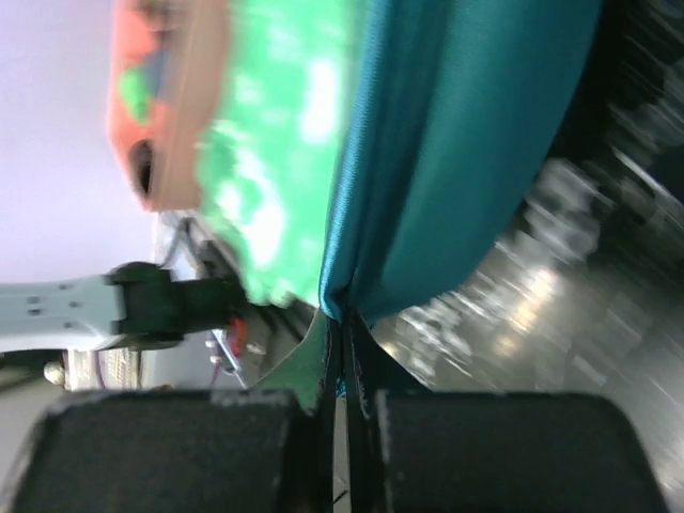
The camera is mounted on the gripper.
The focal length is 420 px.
**Question:** Is the spot at (x=1, y=231) nearer than 80 centimeters to the camera or not?
**Answer:** yes

**Question:** Is the spot at (x=199, y=260) nearer than 98 centimeters to the camera or not?
**Answer:** yes

**Question:** Is the spot at (x=220, y=92) nearer than 60 centimeters to the camera or not?
**Answer:** yes

